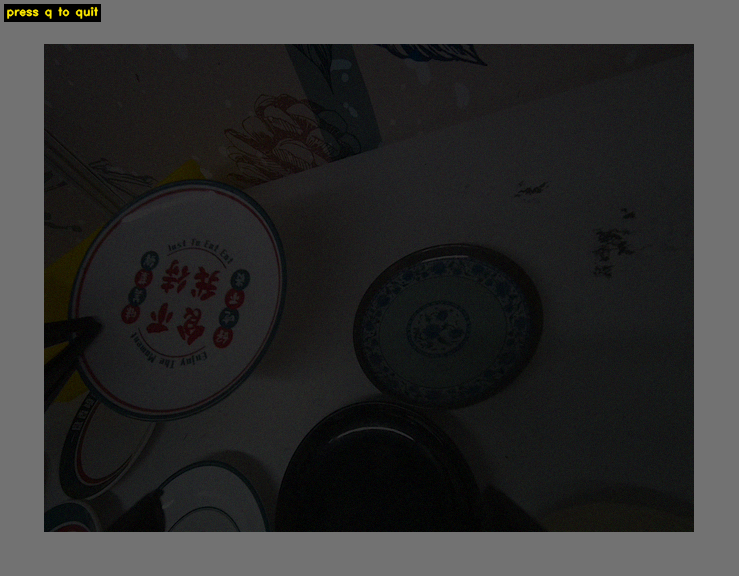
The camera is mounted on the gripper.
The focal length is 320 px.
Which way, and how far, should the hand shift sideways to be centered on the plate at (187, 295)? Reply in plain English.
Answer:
Around 12.0 cm left.
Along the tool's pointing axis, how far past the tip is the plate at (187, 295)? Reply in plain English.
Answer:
19.3 cm from the fingertips.
